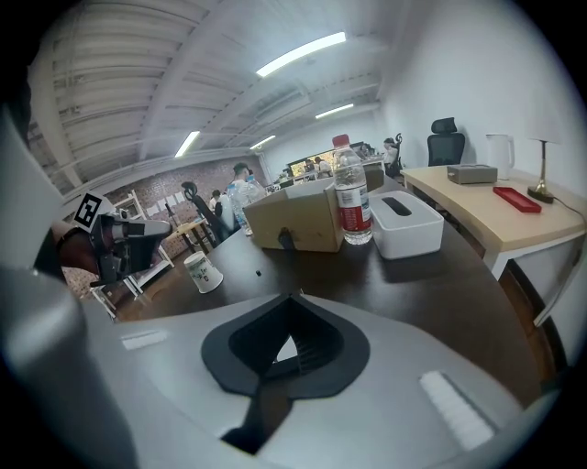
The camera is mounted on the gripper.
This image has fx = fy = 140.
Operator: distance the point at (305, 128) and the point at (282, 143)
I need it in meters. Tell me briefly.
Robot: roughly 0.96 m
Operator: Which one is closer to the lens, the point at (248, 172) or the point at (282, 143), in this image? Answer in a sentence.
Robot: The point at (248, 172) is the nearer one.
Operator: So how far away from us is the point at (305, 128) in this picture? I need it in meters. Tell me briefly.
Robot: Close to 3.95 m.
